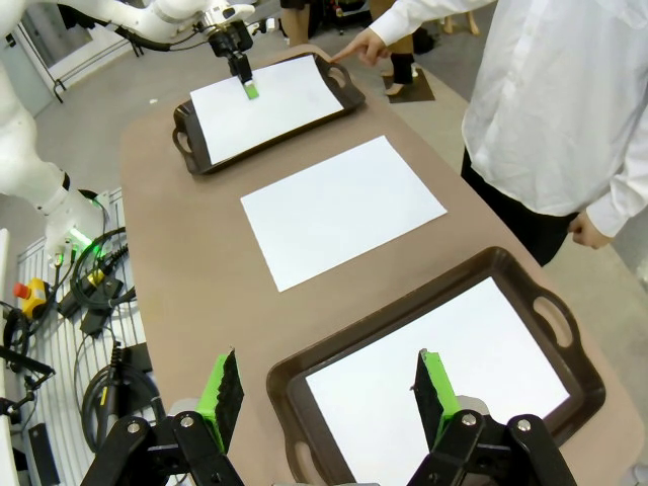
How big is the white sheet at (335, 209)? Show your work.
Physical span ≈ 29.4 cm
Endpoints: (259, 245), (414, 174)
Span in the image = √((414 - 259)² + (245 - 174)²) = 170 px
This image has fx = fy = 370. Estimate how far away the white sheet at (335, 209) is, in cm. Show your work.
Depth = focal length × physical span / span in the image = 370 × 29.4 / 170 = 64.0 cm
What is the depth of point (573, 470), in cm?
33.9
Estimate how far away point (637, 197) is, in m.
0.413
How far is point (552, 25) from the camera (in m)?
0.394
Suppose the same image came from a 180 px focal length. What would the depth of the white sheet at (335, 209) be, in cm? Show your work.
Depth = focal length × physical span / span in the image = 180 × 29.4 / 170 = 31.1 cm
